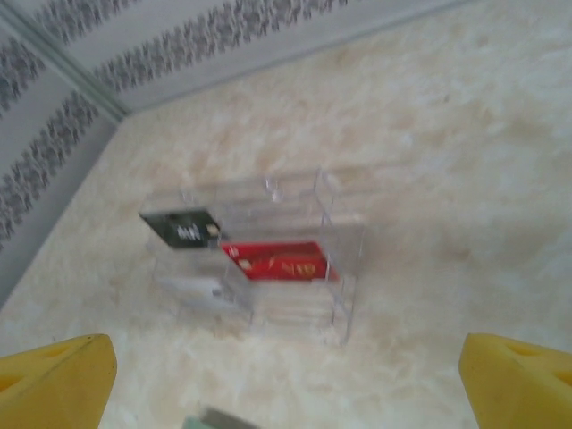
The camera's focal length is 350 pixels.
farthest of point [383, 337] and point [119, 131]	point [119, 131]
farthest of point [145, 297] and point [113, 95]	point [113, 95]
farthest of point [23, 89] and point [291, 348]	point [23, 89]
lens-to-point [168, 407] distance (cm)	32.8
